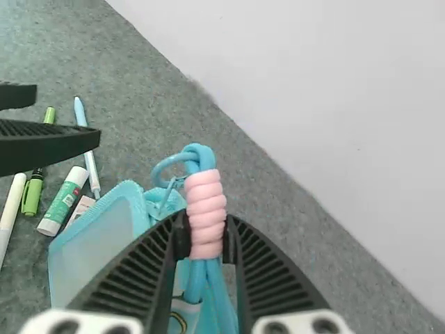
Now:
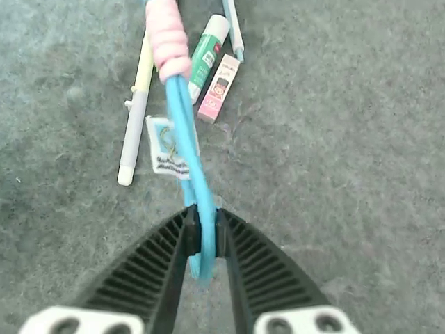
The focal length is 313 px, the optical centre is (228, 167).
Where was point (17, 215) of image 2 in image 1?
out of view
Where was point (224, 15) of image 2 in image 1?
[83, 166]
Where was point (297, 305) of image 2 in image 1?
on the gripper
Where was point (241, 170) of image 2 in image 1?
hidden
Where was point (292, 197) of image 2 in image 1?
hidden
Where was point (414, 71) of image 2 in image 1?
[232, 197]
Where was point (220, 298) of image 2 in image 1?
out of view
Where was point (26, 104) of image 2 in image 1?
out of view
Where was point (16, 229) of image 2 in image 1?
out of view
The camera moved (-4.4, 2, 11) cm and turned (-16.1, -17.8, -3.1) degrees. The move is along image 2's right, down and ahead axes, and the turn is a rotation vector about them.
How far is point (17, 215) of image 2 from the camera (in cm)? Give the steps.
In image 1: out of view, so can't triangulate
Depth ≈ 24.0 cm
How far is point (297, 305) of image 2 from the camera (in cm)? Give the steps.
In image 1: it moves with the camera, so can't triangulate
Depth ≈ 8.3 cm
